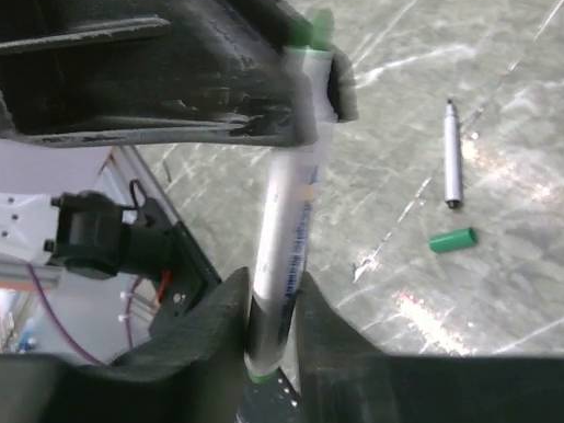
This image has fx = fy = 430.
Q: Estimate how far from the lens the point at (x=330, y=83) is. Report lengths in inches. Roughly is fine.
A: approx. 4 inches
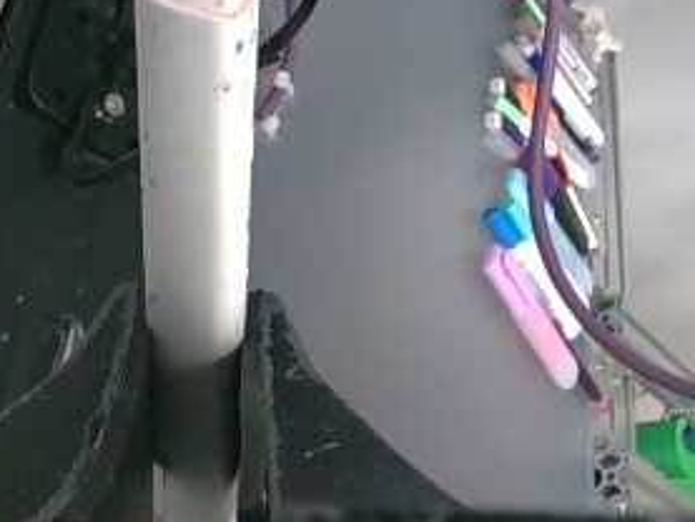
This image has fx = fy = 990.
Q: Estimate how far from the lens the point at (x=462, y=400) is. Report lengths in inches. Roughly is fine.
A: approx. 23 inches
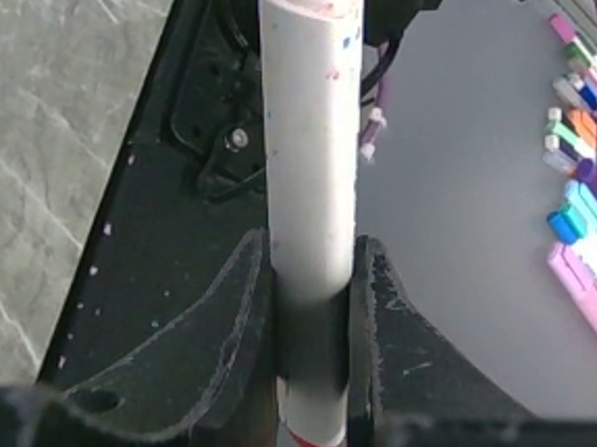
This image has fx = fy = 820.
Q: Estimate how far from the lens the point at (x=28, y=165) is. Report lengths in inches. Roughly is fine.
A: approx. 14 inches
